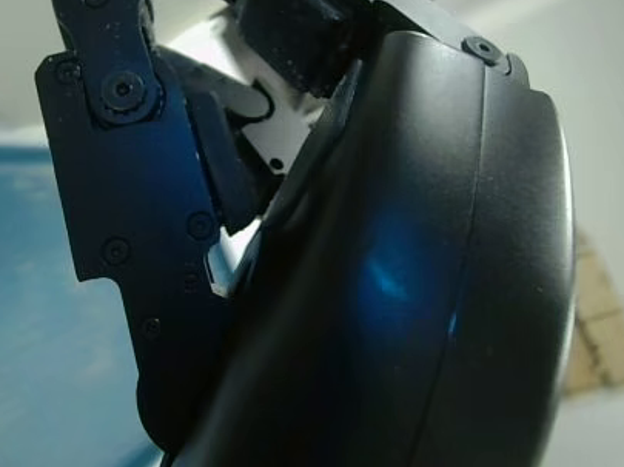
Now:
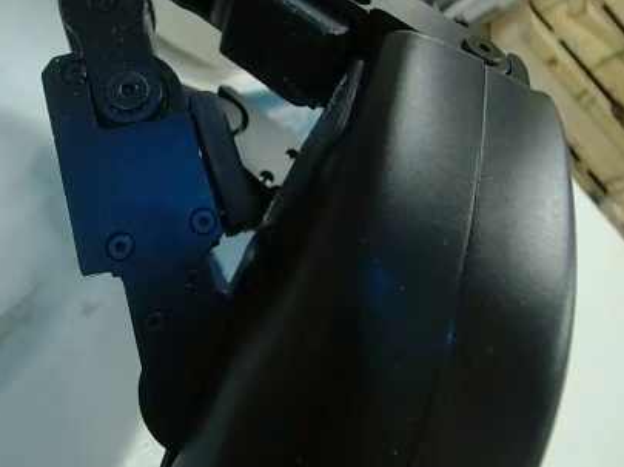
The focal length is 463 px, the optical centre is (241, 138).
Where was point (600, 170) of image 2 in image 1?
hidden
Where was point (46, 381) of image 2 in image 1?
out of view
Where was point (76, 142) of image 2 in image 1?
on the gripper
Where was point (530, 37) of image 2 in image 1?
hidden
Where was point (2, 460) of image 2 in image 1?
out of view
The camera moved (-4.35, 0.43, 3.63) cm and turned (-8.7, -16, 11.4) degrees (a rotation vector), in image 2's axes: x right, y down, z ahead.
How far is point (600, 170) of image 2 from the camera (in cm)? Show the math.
In image 1: hidden, so can't triangulate
Estimated depth ≈ 319.7 cm
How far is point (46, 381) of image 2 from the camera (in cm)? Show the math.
In image 1: out of view, so can't triangulate
Estimated depth ≈ 11.5 cm
